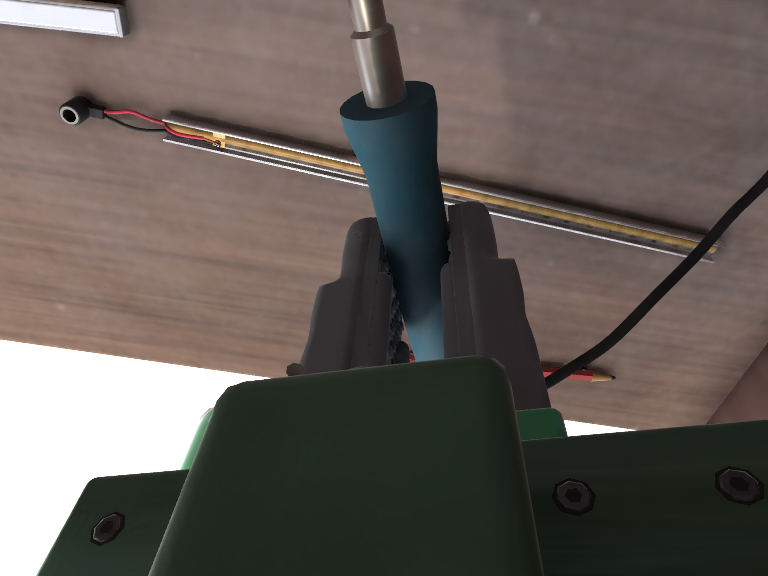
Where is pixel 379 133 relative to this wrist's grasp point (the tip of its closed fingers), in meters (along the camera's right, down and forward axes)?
(-0.012, -0.021, -0.044)

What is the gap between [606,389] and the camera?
0.375m

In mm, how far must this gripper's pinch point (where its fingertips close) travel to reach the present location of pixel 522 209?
154

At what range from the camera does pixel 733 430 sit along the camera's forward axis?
0.067 metres

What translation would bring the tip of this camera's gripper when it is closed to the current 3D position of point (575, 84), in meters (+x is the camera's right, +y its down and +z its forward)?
(0.078, -0.085, 0.100)

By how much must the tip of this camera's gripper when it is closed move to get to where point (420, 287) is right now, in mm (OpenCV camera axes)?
(-2, 10, -17)

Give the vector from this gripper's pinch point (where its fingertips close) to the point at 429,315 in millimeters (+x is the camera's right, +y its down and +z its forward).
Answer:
(1, 18, -11)

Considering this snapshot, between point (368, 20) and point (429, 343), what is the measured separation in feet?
0.273

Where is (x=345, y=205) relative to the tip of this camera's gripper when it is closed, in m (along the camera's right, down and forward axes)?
(-0.033, -0.035, 0.145)

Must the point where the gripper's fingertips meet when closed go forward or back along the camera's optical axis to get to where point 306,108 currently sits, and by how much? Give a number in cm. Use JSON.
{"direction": "forward", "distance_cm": 11.4}

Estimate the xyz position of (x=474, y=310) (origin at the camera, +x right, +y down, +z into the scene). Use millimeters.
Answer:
(18, 4, 110)

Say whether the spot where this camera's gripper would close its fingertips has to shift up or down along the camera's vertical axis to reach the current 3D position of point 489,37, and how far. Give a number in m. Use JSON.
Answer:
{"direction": "up", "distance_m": 0.102}

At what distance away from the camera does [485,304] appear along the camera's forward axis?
4.34 inches

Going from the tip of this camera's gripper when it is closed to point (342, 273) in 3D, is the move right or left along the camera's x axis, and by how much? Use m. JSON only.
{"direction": "left", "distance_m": 0.021}

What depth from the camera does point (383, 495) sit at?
0.045 m

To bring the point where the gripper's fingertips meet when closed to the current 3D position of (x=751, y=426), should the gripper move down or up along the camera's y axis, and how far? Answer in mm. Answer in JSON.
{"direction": "down", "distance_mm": 27}

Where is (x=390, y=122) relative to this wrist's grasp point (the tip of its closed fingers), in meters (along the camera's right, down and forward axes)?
(-0.010, -0.023, -0.046)

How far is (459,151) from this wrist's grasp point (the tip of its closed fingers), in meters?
0.139
